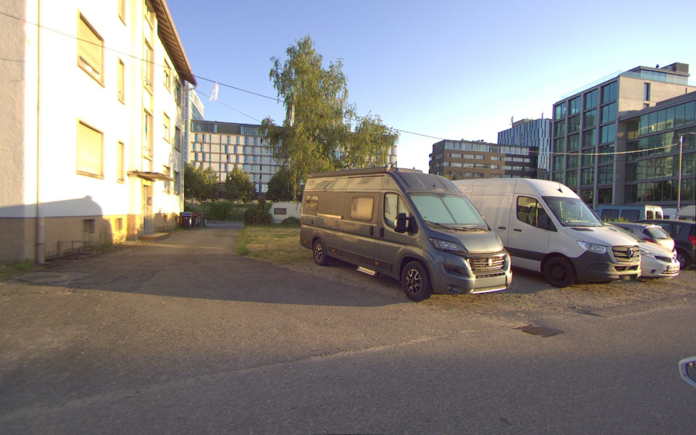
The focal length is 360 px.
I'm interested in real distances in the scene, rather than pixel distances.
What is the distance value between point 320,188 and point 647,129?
219 ft

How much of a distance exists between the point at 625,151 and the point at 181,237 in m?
73.1

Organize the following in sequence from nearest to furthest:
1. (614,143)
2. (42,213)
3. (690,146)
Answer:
1. (42,213)
2. (690,146)
3. (614,143)

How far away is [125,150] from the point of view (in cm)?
1353

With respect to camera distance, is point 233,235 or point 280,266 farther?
point 233,235

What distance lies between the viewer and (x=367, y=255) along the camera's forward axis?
25.7ft

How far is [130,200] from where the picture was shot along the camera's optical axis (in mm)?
13683

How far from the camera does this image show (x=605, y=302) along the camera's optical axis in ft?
22.6

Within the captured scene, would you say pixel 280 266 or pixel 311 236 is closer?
pixel 280 266

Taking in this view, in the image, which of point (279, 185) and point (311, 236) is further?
point (279, 185)

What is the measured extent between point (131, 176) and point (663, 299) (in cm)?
1640

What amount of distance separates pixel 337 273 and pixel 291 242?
5.33 meters

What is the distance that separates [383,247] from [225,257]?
4.74 meters

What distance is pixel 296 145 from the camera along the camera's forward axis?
21368mm

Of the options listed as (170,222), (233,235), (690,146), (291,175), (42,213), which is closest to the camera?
(42,213)

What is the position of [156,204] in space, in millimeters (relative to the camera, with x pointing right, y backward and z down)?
(-10020, -18410, -764)

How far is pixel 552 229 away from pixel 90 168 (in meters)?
12.9

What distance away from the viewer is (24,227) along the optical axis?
24.4 feet

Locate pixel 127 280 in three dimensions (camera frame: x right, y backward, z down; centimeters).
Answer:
(-395, -632, 102)

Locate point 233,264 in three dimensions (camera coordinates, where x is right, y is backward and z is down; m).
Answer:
(-2.84, -8.71, 1.05)

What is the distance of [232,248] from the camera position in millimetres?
11538

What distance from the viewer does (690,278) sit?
32.5ft

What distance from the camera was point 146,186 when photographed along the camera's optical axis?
1574 centimetres
